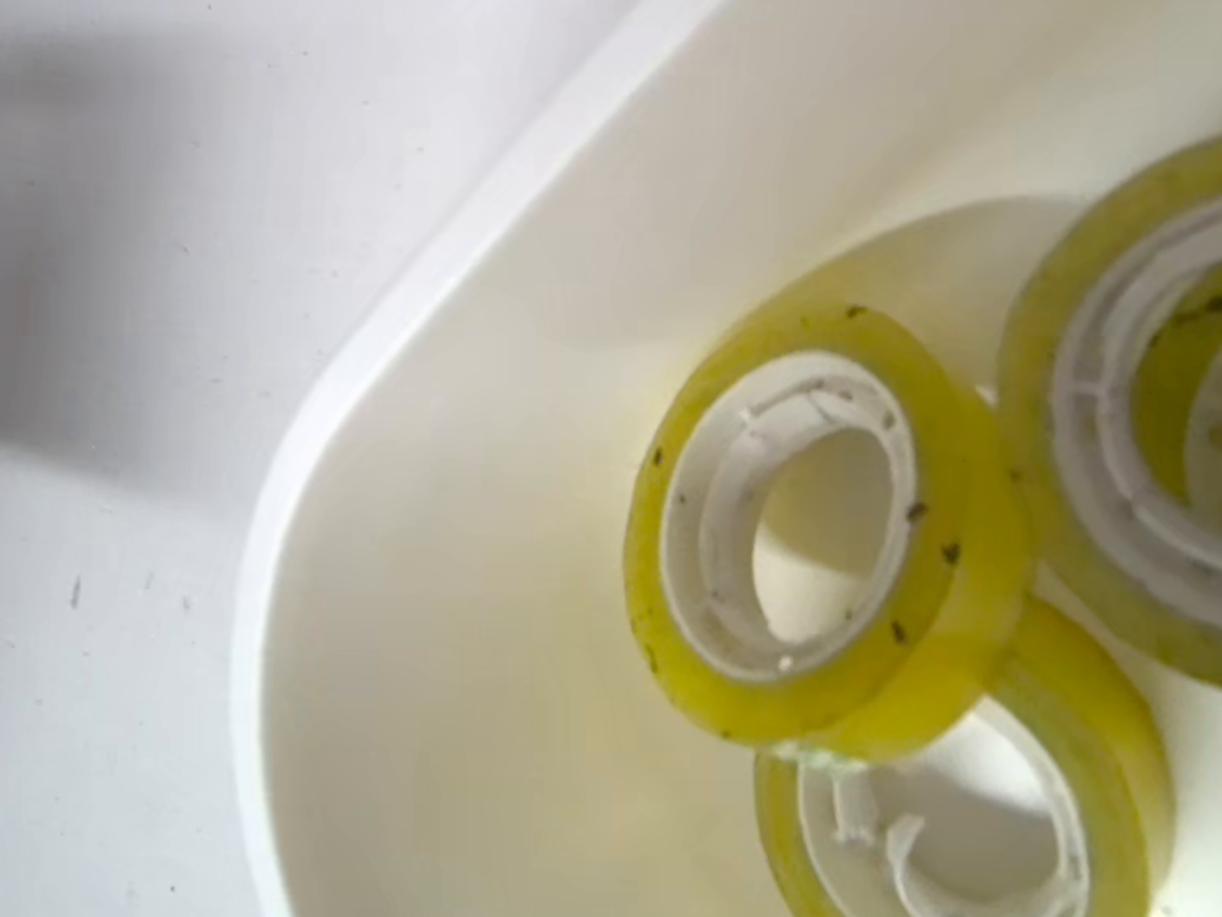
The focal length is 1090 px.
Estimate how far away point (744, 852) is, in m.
0.15
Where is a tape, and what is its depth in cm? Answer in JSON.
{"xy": [869, 688], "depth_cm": 11.2}
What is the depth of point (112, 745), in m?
0.26
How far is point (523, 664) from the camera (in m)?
0.14
